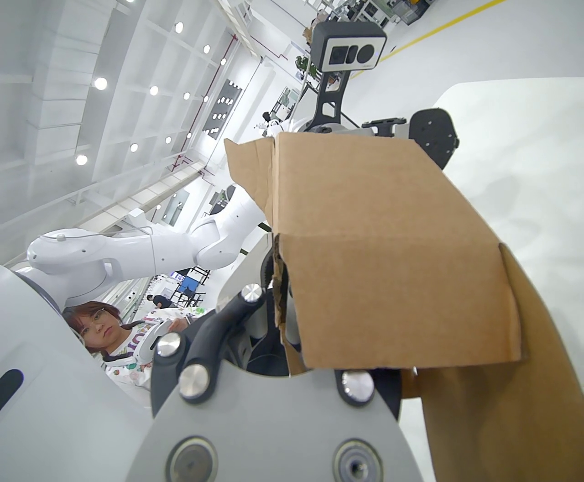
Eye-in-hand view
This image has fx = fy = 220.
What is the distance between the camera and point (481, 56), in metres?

About 1.273 metres from the camera.

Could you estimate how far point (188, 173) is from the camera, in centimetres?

Around 636.1 centimetres.

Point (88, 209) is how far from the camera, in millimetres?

About 4695 millimetres.

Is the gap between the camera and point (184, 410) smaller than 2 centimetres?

no

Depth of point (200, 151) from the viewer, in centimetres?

Estimated at 638.7 centimetres.

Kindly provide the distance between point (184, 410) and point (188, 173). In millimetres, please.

Just about 7116 millimetres.

